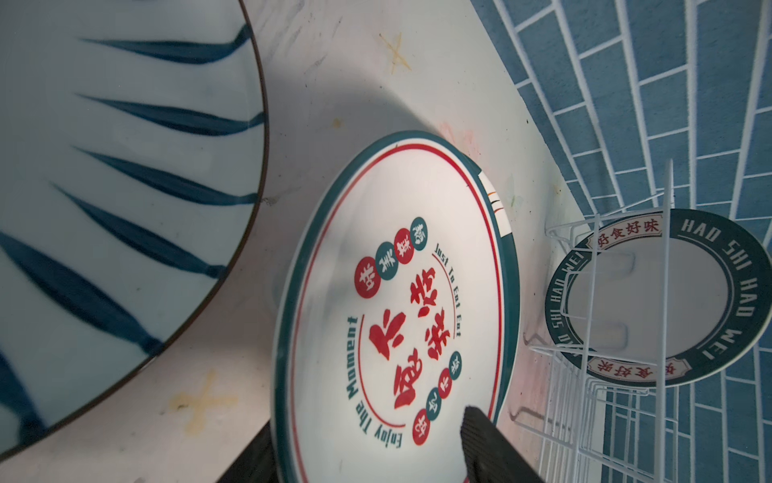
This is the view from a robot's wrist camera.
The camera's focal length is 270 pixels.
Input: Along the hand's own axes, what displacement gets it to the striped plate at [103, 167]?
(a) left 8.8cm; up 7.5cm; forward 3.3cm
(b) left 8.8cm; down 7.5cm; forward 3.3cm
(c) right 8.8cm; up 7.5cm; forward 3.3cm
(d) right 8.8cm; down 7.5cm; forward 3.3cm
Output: (a) left 8.8cm; up 7.5cm; forward 3.3cm
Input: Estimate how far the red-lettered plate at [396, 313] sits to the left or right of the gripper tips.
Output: right 1.3cm
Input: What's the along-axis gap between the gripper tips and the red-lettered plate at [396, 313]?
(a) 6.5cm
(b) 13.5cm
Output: (a) 6.5cm
